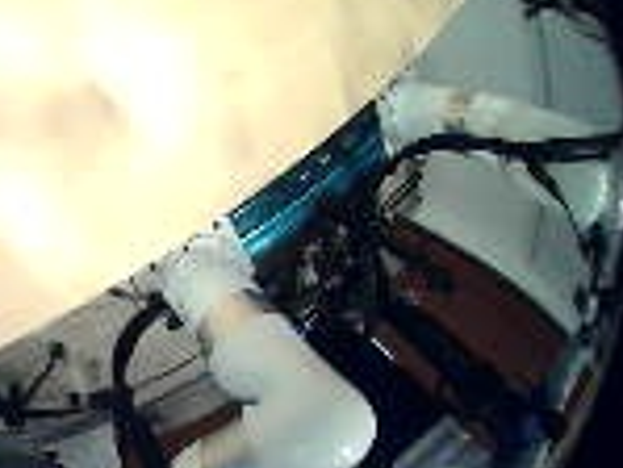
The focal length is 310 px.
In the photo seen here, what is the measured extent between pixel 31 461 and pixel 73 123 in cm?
116.2

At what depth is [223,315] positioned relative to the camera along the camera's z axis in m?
0.338

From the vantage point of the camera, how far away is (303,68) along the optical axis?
390 mm

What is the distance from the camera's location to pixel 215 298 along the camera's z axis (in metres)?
0.354

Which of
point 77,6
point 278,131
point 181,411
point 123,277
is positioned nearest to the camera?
point 77,6

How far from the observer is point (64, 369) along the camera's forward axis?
1.160 meters

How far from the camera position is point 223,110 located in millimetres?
335

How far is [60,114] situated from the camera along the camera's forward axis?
0.704ft

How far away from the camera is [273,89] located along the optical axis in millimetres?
370

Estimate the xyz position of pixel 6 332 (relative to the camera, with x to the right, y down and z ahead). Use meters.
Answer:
(-0.341, 0.147, 0.255)

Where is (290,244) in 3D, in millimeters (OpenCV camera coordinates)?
(-35, 17, 566)

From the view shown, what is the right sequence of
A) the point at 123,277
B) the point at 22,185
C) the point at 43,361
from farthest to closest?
the point at 43,361
the point at 123,277
the point at 22,185

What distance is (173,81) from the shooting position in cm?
28.3

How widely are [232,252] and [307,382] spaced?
0.798 ft

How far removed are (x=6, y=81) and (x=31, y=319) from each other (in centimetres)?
29.5

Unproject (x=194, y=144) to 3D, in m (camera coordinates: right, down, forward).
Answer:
(-0.117, -0.097, 0.325)

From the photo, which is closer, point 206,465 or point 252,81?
point 206,465

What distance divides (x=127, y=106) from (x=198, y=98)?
7.9 cm

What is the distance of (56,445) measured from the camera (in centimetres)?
122.8

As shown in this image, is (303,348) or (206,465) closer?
(206,465)

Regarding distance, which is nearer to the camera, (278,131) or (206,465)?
(206,465)

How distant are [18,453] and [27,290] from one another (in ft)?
3.011

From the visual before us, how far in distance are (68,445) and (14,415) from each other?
1.501ft
